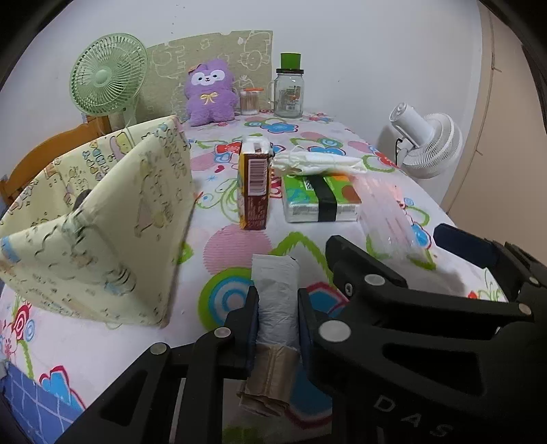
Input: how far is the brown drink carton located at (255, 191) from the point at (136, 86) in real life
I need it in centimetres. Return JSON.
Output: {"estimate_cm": 46.0}
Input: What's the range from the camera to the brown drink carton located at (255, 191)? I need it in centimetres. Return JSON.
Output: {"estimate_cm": 15.6}
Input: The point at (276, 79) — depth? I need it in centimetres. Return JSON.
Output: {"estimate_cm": 42.8}
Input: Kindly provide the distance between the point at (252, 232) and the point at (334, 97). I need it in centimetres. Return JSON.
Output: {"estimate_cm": 65.0}
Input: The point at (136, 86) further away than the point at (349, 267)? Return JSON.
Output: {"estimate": true}
